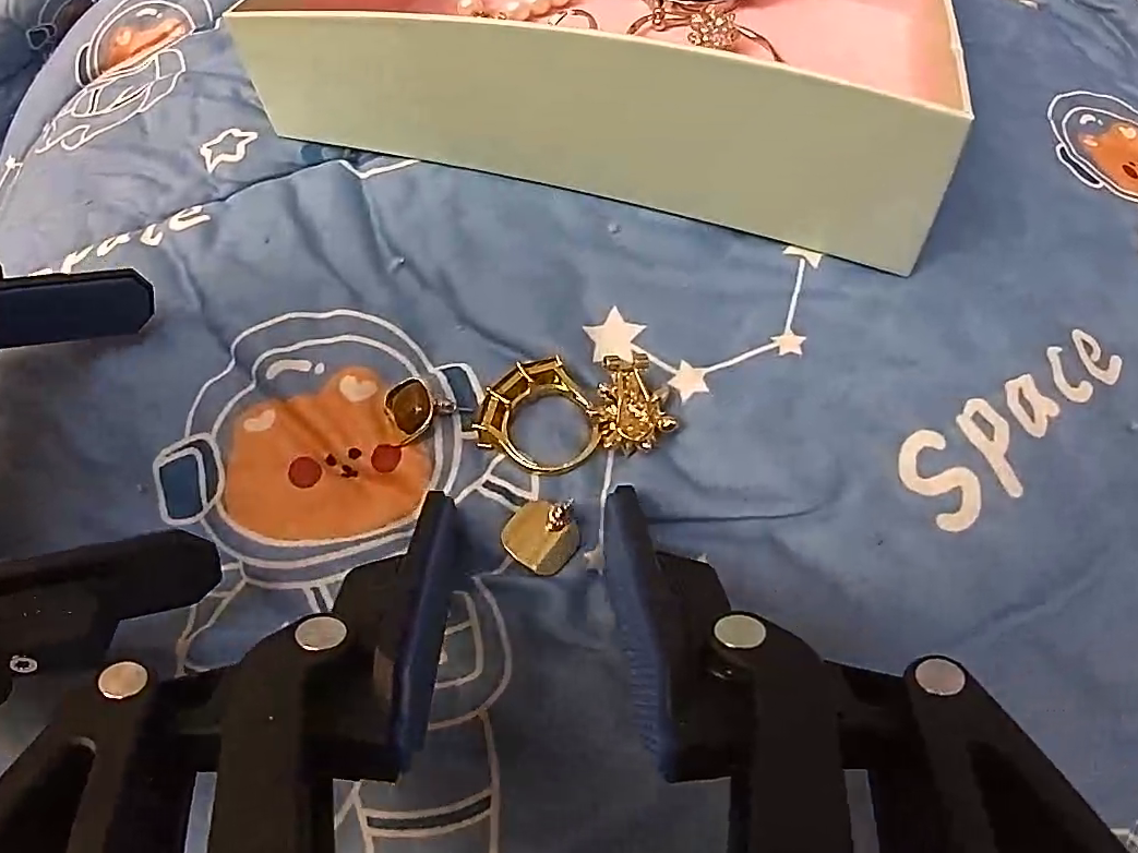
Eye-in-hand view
Is the small gold charm slimmer than 1 in? True or false?
true

To get the brown-stone earring to the pale green box seen at (600, 123), which way does it have to go in the frame: down or up?
up

To get the small gold charm to the pale green box seen at (600, 123), which way does it have to go in the frame: down or up?
up

